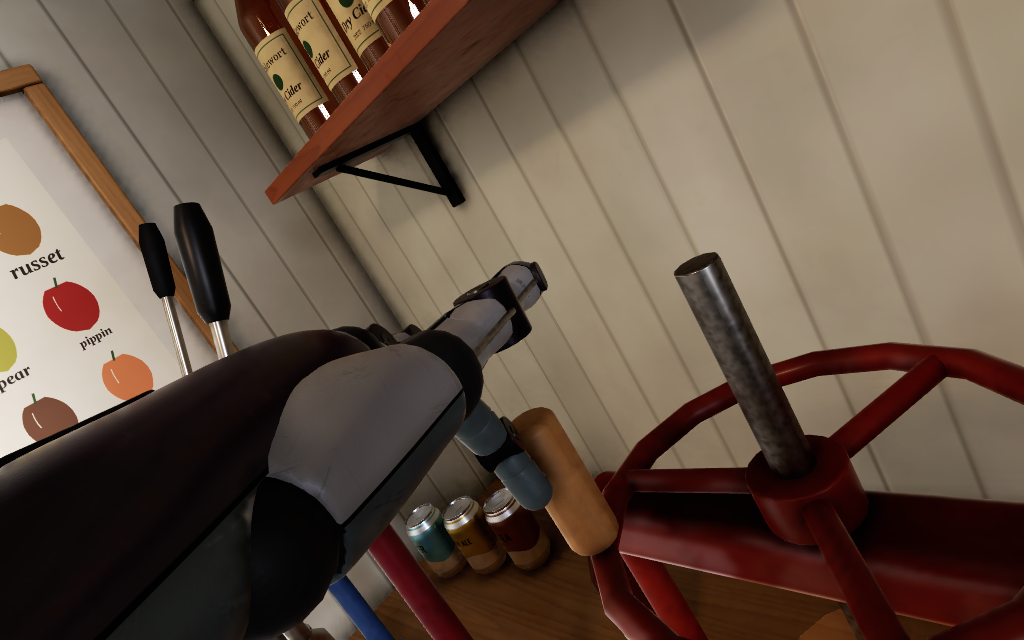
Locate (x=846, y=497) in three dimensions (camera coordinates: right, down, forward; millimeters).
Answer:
(113, 60, 195)

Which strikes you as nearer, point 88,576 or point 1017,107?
point 88,576

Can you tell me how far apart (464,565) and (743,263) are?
71.1cm

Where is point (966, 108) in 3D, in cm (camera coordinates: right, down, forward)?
(34.1, -15.9, 43.4)

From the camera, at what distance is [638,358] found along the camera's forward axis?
800 mm

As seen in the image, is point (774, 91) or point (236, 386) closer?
point (236, 386)

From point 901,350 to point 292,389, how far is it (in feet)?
0.801

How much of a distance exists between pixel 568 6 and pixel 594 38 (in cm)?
4.2

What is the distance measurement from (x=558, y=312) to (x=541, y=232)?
0.428ft

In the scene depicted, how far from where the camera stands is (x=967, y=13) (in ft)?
1.332

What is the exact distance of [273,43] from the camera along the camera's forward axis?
2.400 feet

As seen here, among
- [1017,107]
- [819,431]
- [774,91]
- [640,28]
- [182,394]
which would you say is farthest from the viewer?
[819,431]

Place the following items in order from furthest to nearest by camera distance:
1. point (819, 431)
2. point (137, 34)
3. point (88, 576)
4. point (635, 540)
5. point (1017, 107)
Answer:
point (137, 34), point (819, 431), point (1017, 107), point (635, 540), point (88, 576)

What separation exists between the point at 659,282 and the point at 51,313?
860 millimetres

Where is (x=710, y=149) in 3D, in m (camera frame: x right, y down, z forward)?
(0.198, -0.170, 0.576)

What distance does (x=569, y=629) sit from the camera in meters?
0.762

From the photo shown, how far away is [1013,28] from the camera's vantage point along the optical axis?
0.396m

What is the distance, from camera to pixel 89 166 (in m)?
0.881

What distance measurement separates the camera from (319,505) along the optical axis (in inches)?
3.23

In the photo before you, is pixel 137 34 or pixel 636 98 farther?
pixel 137 34

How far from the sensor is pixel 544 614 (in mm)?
810

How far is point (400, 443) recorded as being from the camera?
0.096 m

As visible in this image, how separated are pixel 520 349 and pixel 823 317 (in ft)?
1.590
